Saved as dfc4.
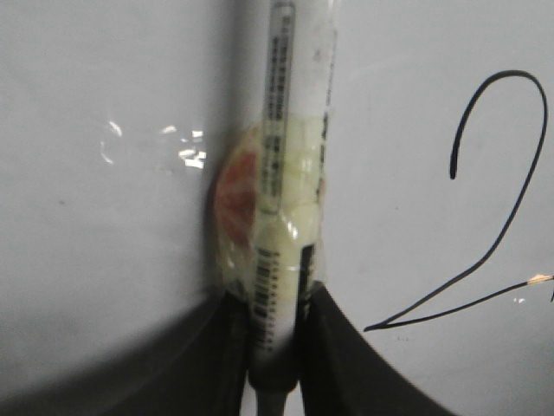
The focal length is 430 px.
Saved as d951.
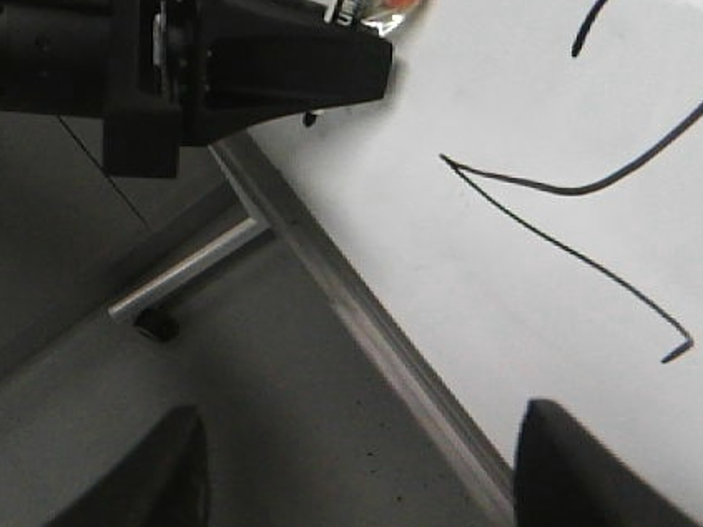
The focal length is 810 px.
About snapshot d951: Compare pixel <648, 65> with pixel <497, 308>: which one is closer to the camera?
Pixel <648, 65>.
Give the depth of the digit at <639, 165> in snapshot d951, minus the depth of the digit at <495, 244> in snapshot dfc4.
6.2 centimetres.
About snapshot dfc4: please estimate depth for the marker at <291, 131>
8.3 centimetres.
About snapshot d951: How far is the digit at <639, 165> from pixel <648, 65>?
2.7 centimetres.
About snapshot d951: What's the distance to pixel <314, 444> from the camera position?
124.5 centimetres.
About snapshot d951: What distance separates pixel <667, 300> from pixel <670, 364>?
1.8 centimetres.
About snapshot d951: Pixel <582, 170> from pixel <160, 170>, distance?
12.2 centimetres.
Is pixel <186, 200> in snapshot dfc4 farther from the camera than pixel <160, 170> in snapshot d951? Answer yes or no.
No.
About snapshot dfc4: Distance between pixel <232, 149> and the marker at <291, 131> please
2.6 centimetres.
